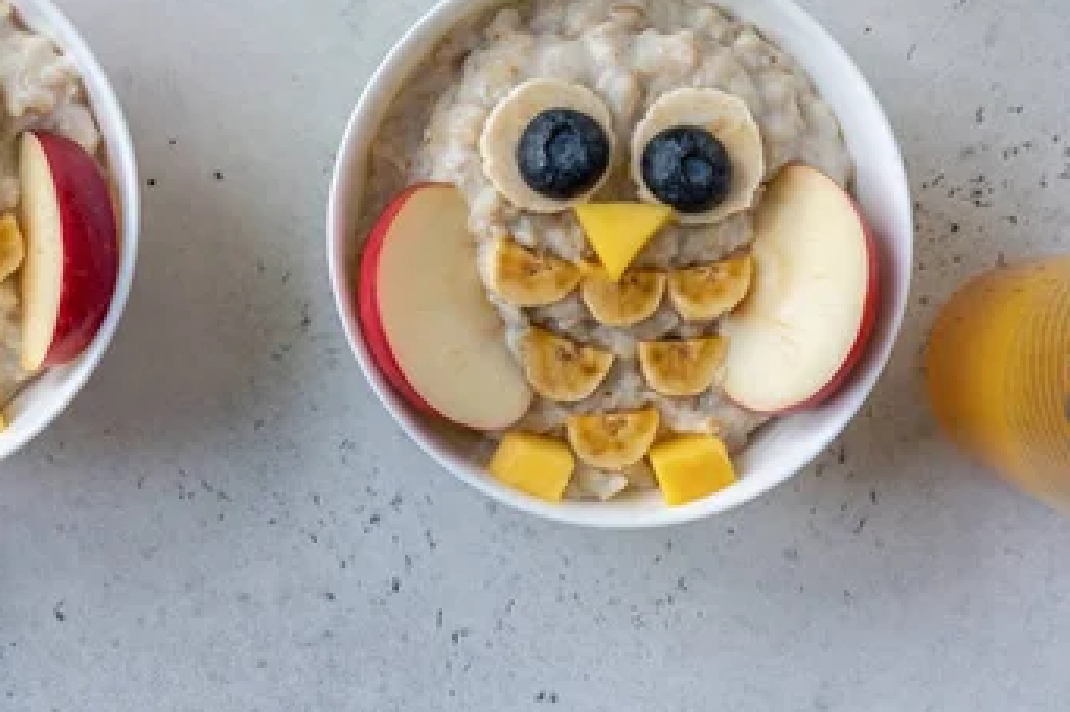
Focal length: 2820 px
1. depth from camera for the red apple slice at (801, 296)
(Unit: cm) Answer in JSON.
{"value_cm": 73.5}
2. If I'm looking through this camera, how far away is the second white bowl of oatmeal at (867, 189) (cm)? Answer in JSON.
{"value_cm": 74.9}
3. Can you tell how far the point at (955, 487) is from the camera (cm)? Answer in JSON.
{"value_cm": 80.1}
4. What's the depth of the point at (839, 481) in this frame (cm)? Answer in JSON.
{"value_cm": 80.2}
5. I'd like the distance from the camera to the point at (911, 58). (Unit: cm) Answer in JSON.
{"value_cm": 80.4}
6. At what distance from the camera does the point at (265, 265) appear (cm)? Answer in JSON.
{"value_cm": 80.5}
